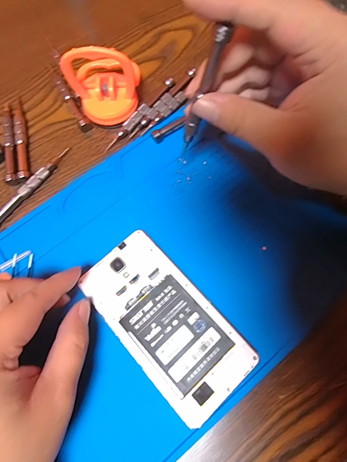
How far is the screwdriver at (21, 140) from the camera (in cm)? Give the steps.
Opposite edges: (18, 99), (24, 181)
Physical span across the line of sight ≈ 8.2 cm
Span in pixels = √((24 - 18)² + (181 - 99)²) = 82 px
Focal length ≈ 280 px
Depth = focal length · physical span / span in pixels = 280 · 8.2 / 82 = 28.0 cm
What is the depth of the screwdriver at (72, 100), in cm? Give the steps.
Opposite edges: (52, 67), (90, 130)
Physical span across the line of sight ≈ 7.7 cm
Span in pixels = √((90 - 52)² + (130 - 67)²) = 74 px
Depth = focal length · physical span / span in pixels = 280 · 7.7 / 74 = 29.1 cm
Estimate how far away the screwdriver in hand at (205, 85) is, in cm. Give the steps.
Opposite edges: (227, 22), (185, 148)
Physical span across the line of sight ≈ 8.9 cm
Span in pixels = √((227 - 185)² + (148 - 22)²) = 133 px
Depth = focal length · physical span / span in pixels = 280 · 8.9 / 133 = 18.7 cm
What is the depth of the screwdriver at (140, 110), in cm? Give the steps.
Opposite edges: (173, 78), (106, 151)
Physical span across the line of sight ≈ 9.9 cm
Span in pixels = √((173 - 106)² + (151 - 78)²) = 99 px
Depth = focal length · physical span / span in pixels = 280 · 9.9 / 99 = 28.0 cm
